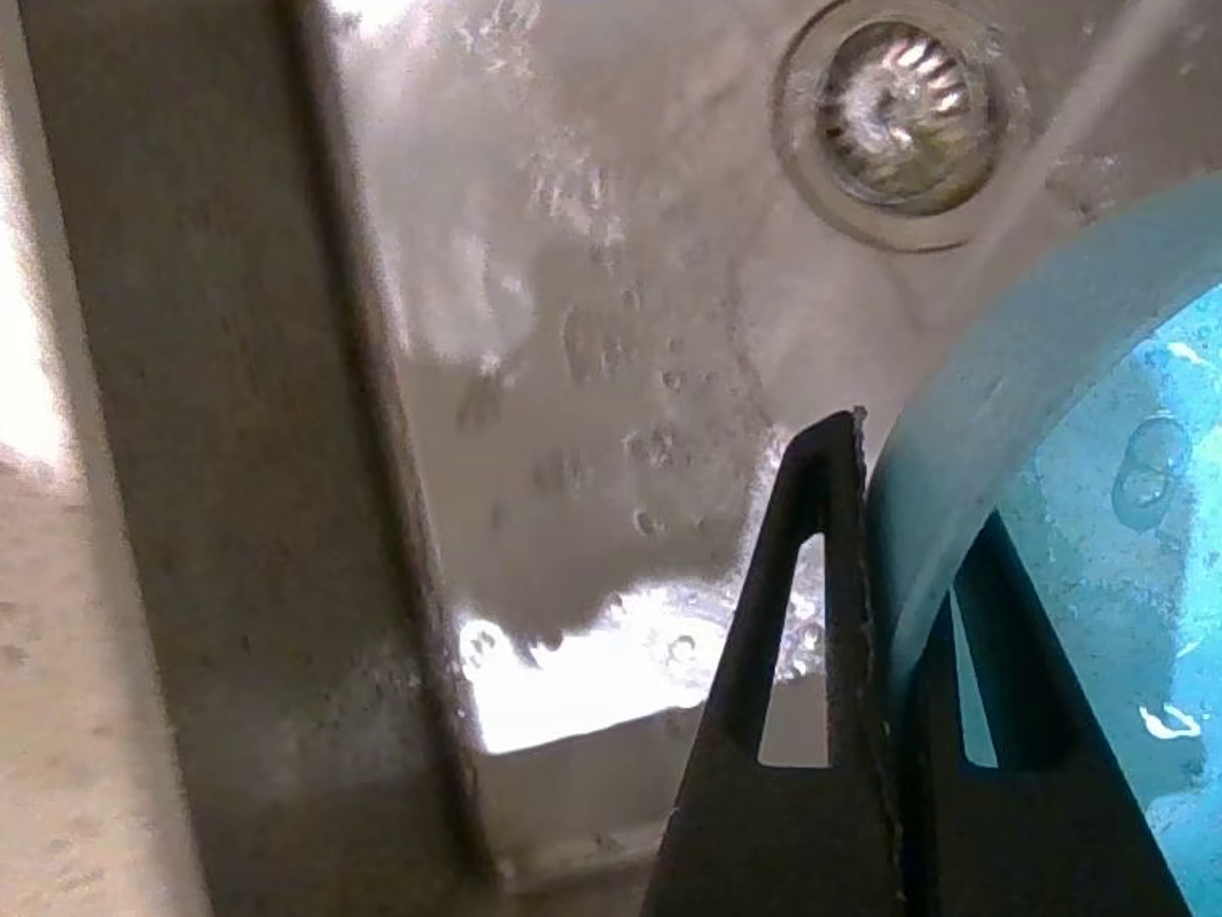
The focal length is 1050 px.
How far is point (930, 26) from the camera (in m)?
0.455
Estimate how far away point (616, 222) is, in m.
0.424
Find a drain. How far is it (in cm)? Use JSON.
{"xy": [901, 102], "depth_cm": 45.0}
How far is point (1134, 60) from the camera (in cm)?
46.7
